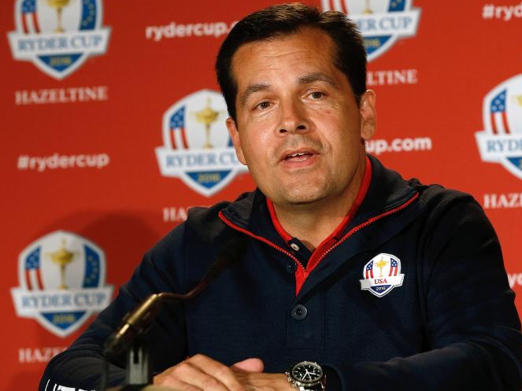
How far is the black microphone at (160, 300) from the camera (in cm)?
440.0
